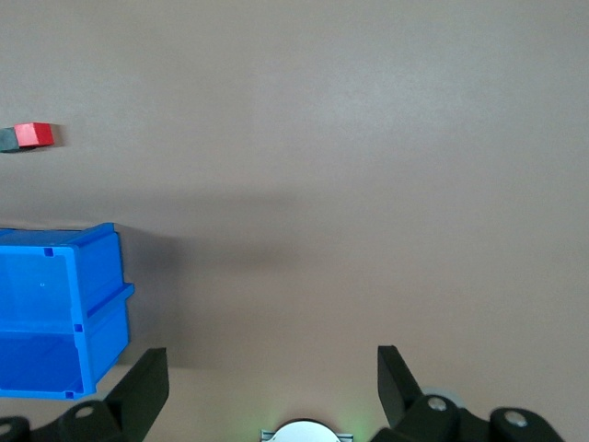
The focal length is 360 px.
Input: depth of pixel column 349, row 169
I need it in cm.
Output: 59.2 cm
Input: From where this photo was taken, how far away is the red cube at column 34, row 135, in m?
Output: 0.578 m
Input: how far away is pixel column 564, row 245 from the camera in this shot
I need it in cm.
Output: 59.5 cm
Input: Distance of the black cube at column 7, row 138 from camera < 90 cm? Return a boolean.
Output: true
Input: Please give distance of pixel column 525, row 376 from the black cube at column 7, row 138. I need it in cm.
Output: 100.1 cm
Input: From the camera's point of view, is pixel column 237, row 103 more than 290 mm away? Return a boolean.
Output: true
